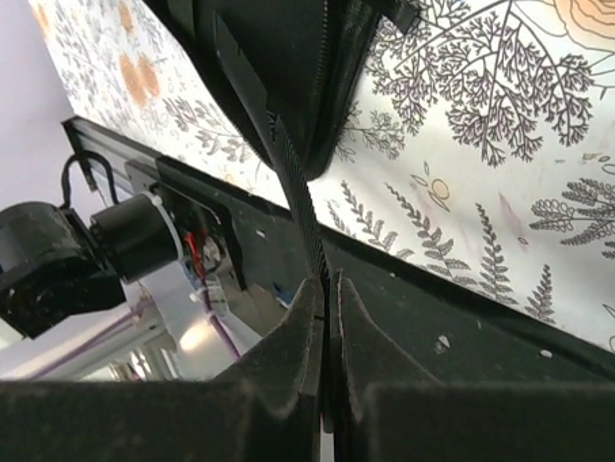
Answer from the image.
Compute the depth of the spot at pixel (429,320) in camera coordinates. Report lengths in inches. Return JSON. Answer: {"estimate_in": 8.9}
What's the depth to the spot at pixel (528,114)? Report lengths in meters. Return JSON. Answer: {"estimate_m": 0.139}
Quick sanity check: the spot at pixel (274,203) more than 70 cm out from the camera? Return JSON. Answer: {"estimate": false}
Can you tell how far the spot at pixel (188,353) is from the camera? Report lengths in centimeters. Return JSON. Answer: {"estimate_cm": 72.3}
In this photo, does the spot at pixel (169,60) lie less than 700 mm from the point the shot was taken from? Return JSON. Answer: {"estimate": true}
